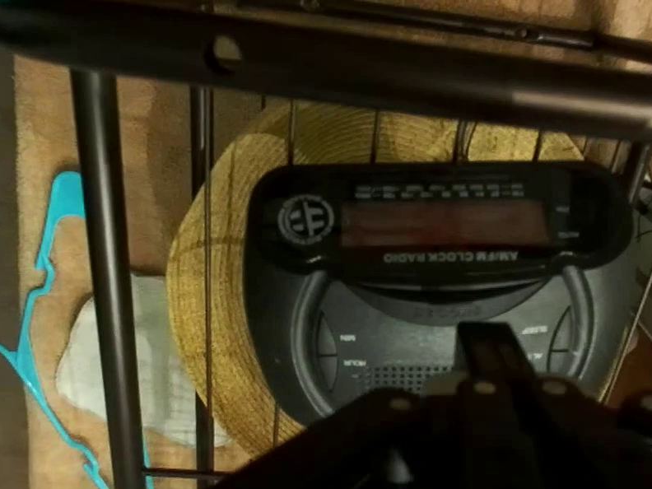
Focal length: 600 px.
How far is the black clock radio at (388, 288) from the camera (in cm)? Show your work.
Physical span ≈ 13.3 cm
Edges: (245, 298), (633, 272)
Apparent span = √((633 - 245)² + (298 - 272)²) = 389 px
Depth = focal length × physical span / apparent span = 600 × 13.3 / 389 = 20.5 cm
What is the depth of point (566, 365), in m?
0.212
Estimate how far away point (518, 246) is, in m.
0.199
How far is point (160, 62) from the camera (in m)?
0.125
